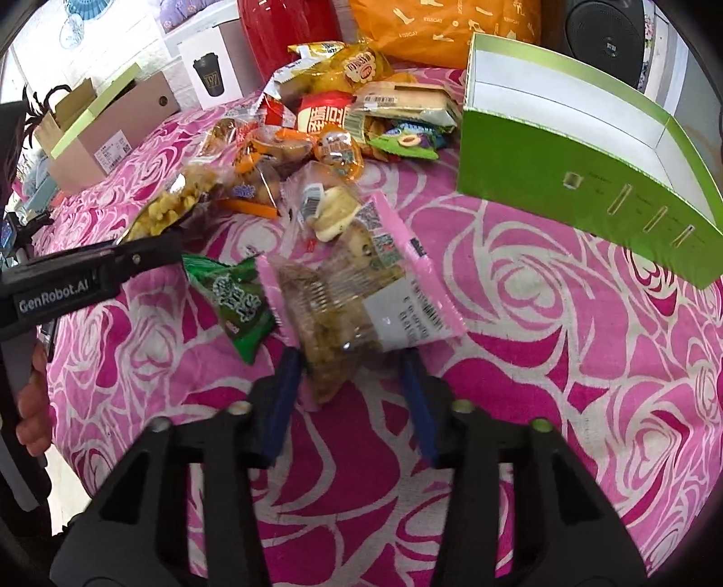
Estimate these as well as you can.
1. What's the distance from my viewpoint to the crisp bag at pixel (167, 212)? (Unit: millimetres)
133 millimeters
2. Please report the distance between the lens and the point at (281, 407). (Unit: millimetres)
82 millimeters
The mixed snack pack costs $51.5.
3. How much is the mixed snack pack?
$51.5
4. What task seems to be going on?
Snack packets are being picked up from a table, perhaps to be put in a box.
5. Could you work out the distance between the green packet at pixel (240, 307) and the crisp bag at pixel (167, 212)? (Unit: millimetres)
76 millimeters
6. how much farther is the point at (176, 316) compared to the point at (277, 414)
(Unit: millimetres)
81 millimeters
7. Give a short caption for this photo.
A gripper reaches toward a pile of packaged snacks on a floral cloth.
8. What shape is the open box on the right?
Rectangular
